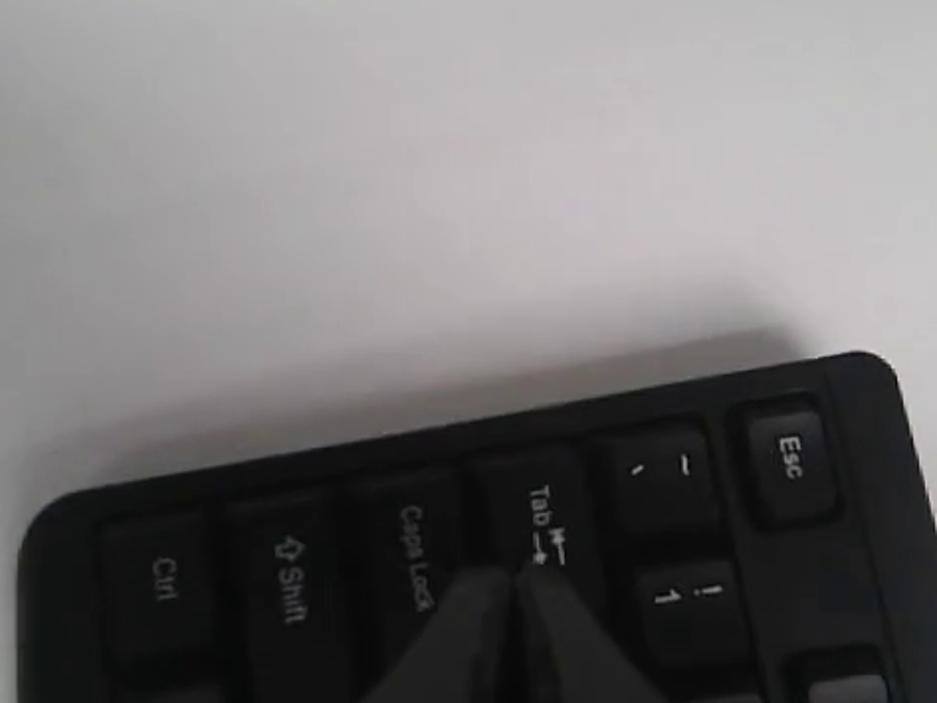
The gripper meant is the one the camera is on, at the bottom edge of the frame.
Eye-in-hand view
My fingers reach the Tab key seen at <543, 513> once I move 0.01 m right, 0.01 m up and 0.03 m forward.
